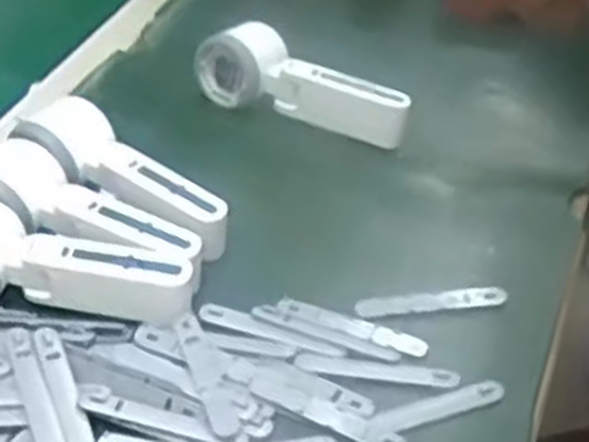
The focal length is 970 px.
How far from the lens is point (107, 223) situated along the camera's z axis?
0.60m

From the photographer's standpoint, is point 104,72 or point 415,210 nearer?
point 415,210

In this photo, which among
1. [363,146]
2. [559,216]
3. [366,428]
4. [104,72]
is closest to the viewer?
[366,428]

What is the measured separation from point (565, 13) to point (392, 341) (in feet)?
1.33

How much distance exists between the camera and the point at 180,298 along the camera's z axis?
575mm

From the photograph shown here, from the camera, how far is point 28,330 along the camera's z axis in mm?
562

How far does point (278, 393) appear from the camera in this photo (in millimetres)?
540

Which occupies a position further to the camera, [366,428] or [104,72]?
[104,72]

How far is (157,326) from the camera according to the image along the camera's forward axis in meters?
0.57

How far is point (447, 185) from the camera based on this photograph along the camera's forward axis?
69.4 cm

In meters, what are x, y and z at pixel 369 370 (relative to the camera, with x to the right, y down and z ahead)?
(0.043, 0.087, 0.561)

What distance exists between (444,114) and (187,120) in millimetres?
202

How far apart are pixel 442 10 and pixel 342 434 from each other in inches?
19.04

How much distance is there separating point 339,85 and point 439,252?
0.15 meters

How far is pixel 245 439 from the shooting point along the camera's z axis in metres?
0.52

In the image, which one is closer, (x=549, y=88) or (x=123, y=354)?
(x=123, y=354)

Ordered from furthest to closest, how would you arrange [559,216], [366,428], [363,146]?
[363,146]
[559,216]
[366,428]

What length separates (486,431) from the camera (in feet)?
1.75

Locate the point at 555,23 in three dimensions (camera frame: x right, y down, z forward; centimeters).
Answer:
(23.2, -17.5, 85.6)

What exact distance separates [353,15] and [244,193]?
302 millimetres

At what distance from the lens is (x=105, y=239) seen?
1.962 feet

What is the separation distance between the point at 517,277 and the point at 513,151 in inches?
5.14

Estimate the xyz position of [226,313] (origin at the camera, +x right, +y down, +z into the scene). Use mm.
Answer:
(-41, 56, 590)
